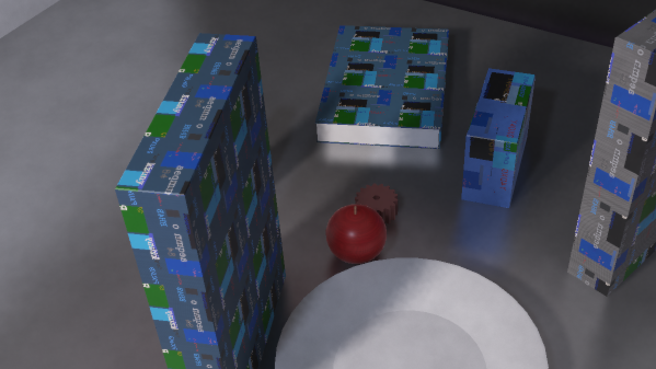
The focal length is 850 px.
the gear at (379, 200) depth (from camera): 983 mm
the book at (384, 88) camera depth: 1130 mm
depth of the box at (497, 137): 939 mm
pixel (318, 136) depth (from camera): 1099 mm
